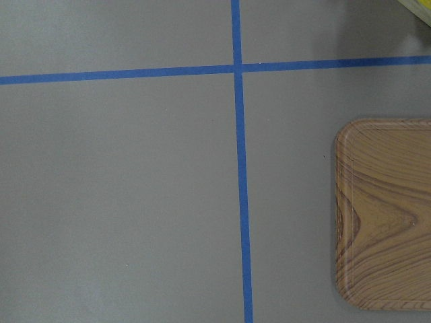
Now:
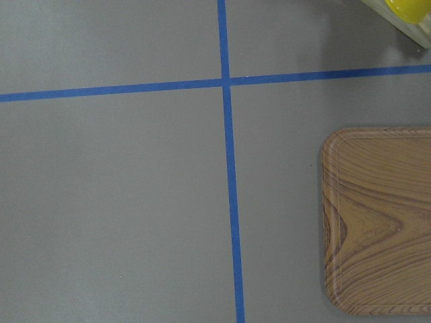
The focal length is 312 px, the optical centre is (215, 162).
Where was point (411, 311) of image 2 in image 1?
[424, 307]
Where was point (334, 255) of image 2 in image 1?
[346, 248]
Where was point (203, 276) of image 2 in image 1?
[210, 268]
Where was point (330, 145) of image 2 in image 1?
[345, 135]
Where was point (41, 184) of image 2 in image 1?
[45, 170]
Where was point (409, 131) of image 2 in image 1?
[427, 123]
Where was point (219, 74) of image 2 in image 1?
[231, 60]
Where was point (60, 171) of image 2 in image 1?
[65, 157]
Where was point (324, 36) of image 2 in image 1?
[340, 22]
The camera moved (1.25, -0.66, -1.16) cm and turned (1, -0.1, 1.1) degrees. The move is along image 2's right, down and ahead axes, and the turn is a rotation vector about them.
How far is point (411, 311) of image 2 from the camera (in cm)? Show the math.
In image 1: (424, 307)
Lens distortion: small
With the camera's turn undone = (424, 307) rotated by (-1, 0.1, -1.1) degrees = (429, 310)
Disparity in x = 429 - 411 = 18 px
Pixels from centre = 429 - 215 = 214 px
Depth = (focal length * move right - pixels from centre * move ahead) / disparity = (312 * 1.25 - 214 * (-1.16)) / 18 = (390 - (-248.24)) / 18 = 638.24 / 18 = 35.5 cm
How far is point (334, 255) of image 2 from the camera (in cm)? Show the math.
In image 1: (346, 248)
Lens distortion: small
With the camera's turn undone = (346, 248) rotated by (-1, 0.1, -1.1) degrees = (349, 251)
Disparity in x = 349 - 334 = 15 px
Pixels from centre = 349 - 215 = 134 px
Depth = (focal length * move right - pixels from centre * move ahead) / disparity = (312 * 1.25 - 134 * (-1.16)) / 15 = (390 - (-155.44)) / 15 = 545.44 / 15 = 36.4 cm
